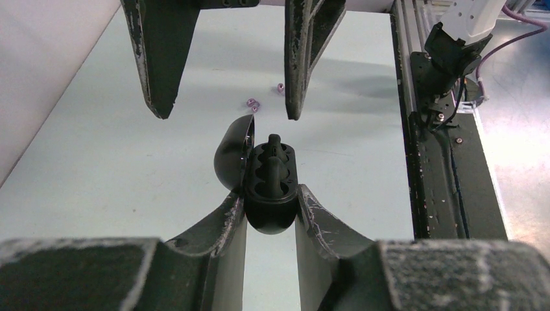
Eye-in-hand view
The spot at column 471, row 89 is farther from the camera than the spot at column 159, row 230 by 0.126 m.
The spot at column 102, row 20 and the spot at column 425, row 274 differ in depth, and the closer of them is the spot at column 425, row 274.
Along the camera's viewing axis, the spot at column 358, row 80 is 0.596 m out.
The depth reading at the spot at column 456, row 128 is 0.523 m.
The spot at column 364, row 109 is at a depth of 0.558 m.
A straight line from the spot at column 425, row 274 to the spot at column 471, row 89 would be 0.676 m long.
